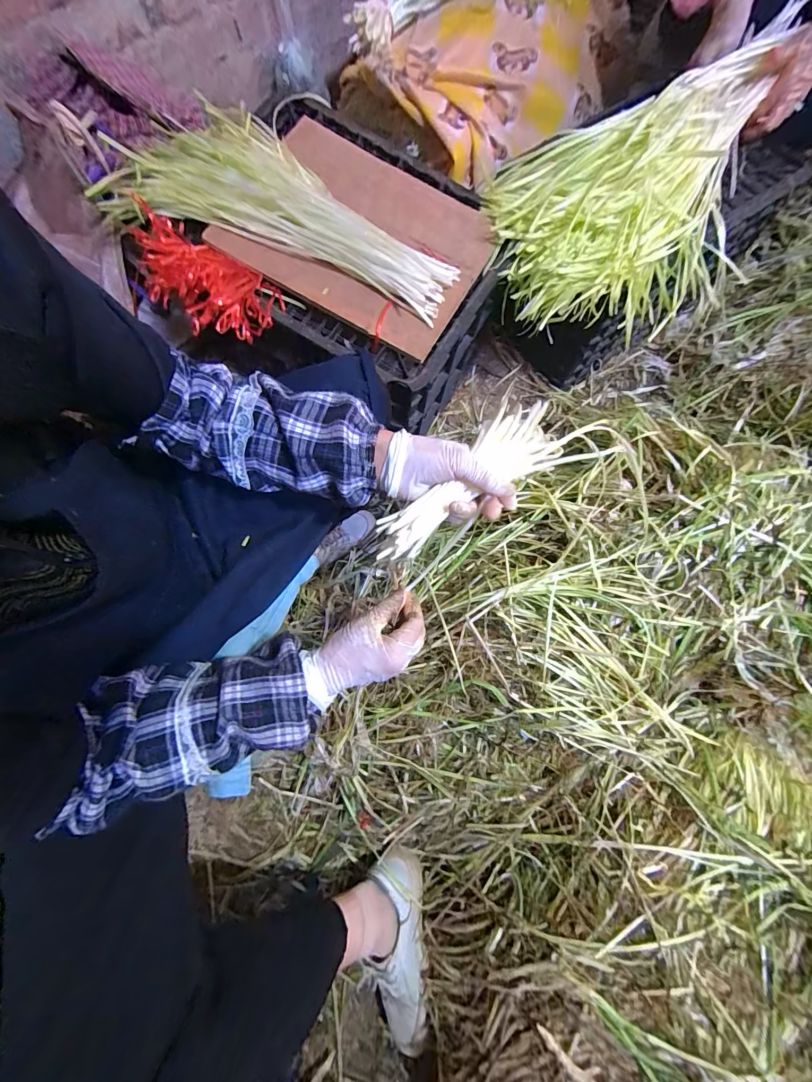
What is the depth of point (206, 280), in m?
0.475
